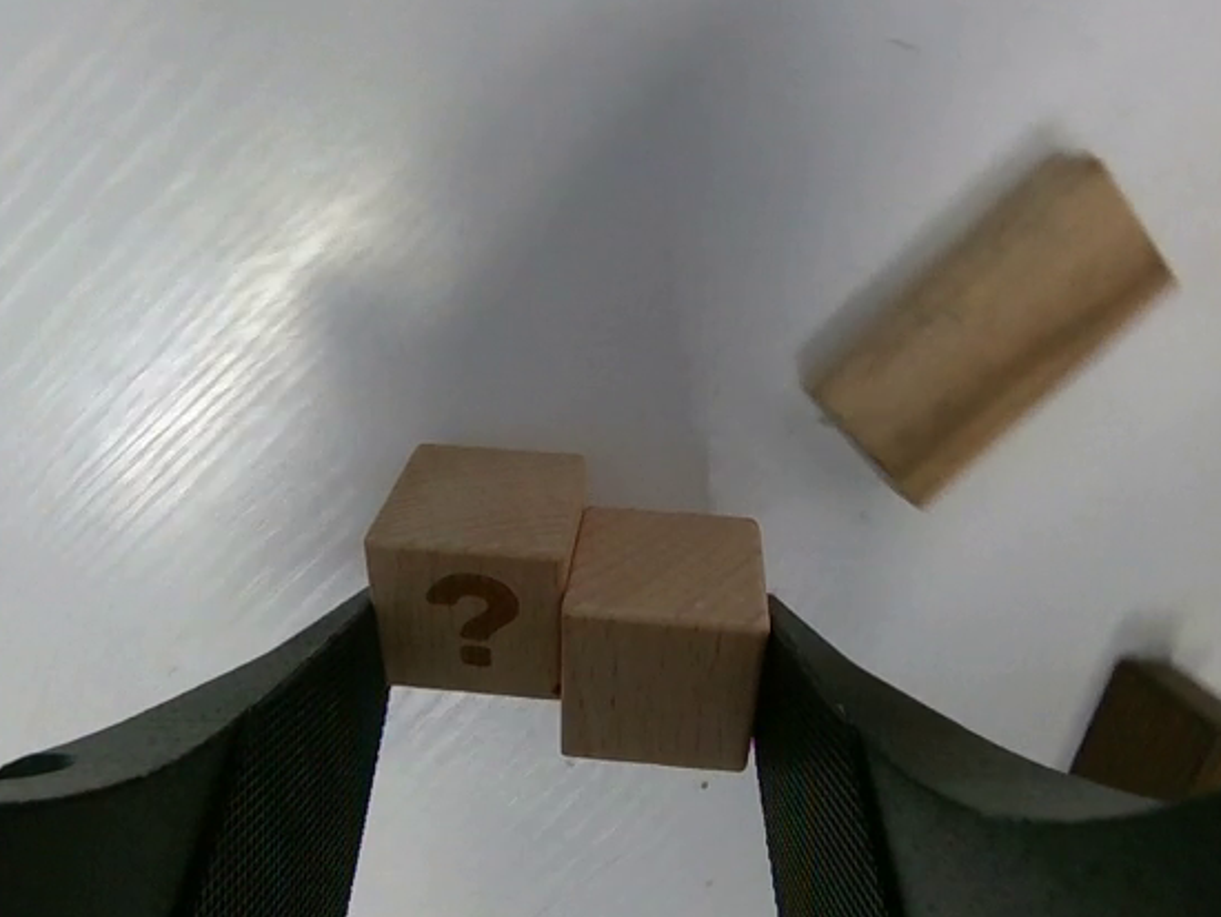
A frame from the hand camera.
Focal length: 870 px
If the gripper fingers can only open to 60 mm, is the question-mark cube seen at (469, 540) narrow enough to fit between them?
1) Yes 2) No
1

Determine if the question-mark cube seen at (469, 540) sits right or left of the plain cube seen at (667, 605) in the picture.
1) left 2) right
1

Is the plain cube seen at (667, 605) too wide to be grasped by fingers that can open only to 70 mm?
1) Yes 2) No
2

